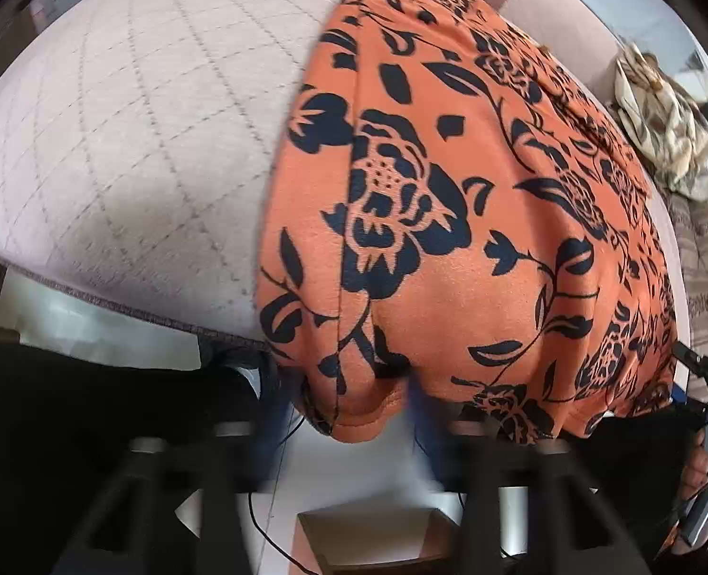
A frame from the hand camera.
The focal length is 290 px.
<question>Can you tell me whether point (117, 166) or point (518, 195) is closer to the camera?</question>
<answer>Point (117, 166)</answer>
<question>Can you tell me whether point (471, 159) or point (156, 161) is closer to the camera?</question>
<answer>Point (156, 161)</answer>
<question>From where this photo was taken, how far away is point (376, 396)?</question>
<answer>About 4.0 inches</answer>
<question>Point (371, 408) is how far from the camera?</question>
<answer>About 4.0 inches</answer>
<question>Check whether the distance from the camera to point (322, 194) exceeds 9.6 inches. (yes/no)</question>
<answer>No</answer>
